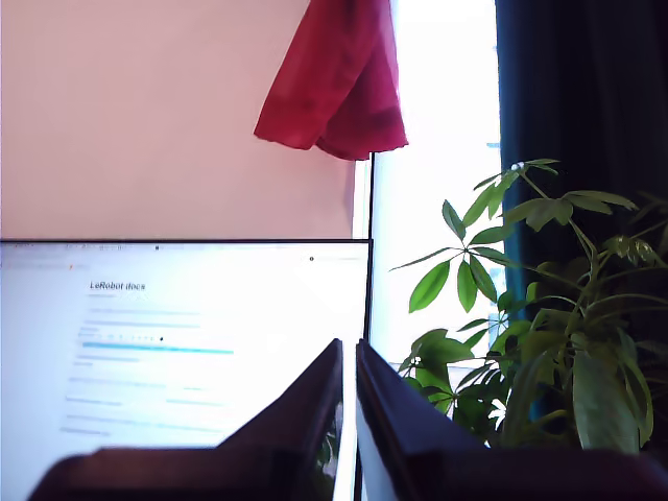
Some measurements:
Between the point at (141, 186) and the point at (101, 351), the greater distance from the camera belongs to the point at (141, 186).
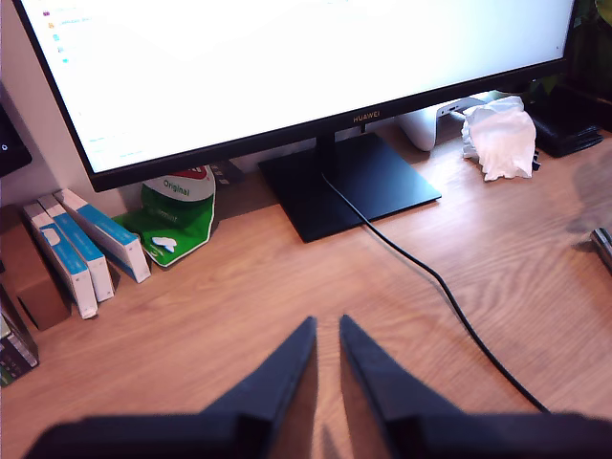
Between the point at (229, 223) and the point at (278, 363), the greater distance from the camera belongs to the point at (229, 223).
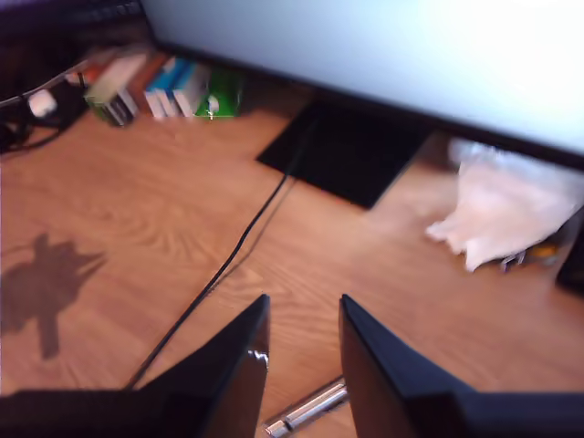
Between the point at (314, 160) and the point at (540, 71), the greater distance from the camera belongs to the point at (314, 160).
